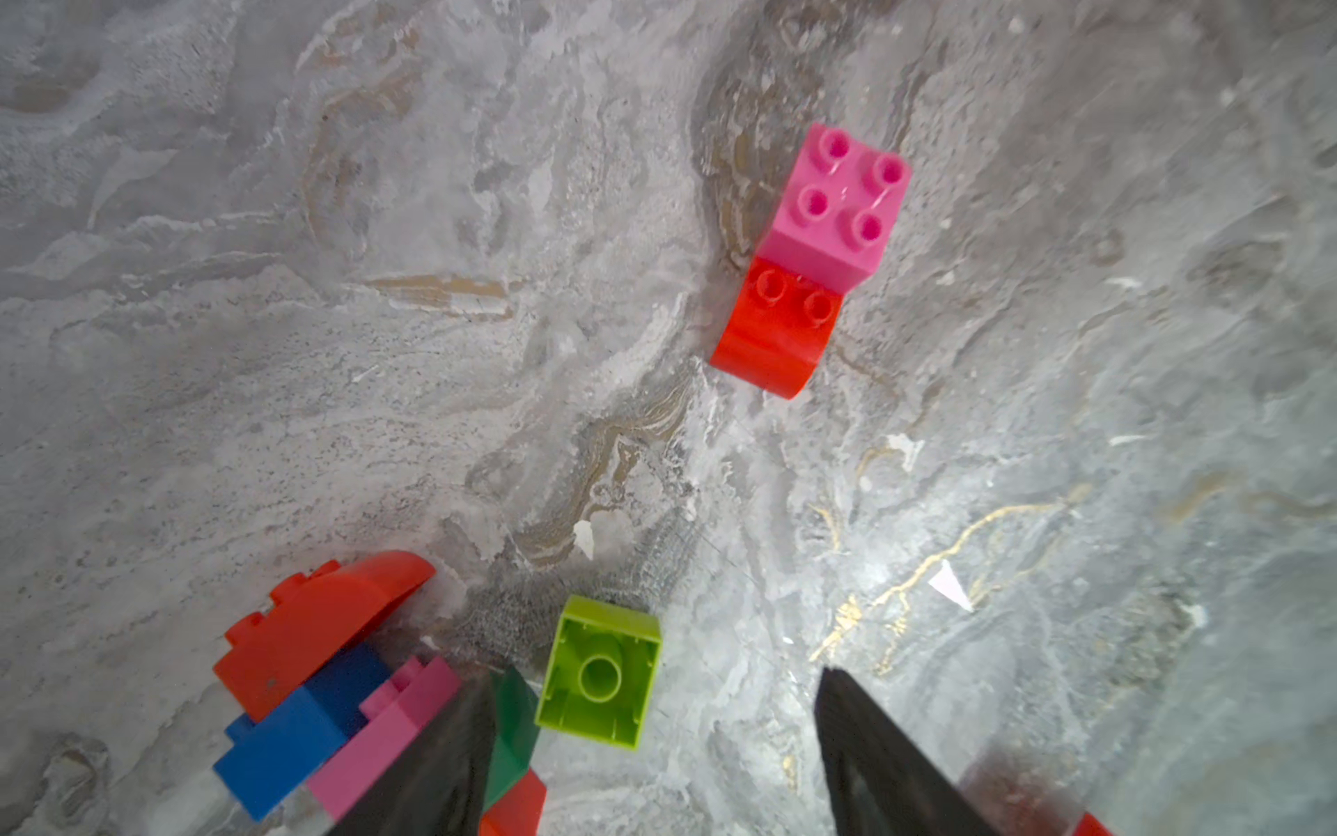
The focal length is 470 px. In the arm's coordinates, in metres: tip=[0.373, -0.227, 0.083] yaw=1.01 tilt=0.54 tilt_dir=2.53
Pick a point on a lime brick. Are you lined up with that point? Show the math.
Lime brick: at (598, 671)
Going straight down, the gripper lands at: (651, 597)
Offset right in the image: about -0.016 m
Offset up in the image: about -0.017 m
Image right, in the arm's axes = (cos(yaw), sin(yaw)) = (cos(1.01), sin(1.01)) = (0.532, 0.847)
Image up, in the arm's axes = (-sin(yaw), cos(yaw)) = (-0.847, 0.532)
Move = offset right * image right + offset up * image up = -0.016 * (0.532, 0.847) + (-0.017) * (-0.847, 0.532) = (0.006, -0.023) m
Target = tip + move = (0.373, -0.227) + (0.006, -0.023) = (0.379, -0.250) m
Distance to move = sqrt(0.006^2 + (-0.023)^2) = 0.024 m
Lined up (within 0.02 m)? 0.024 >= 0.02, so no
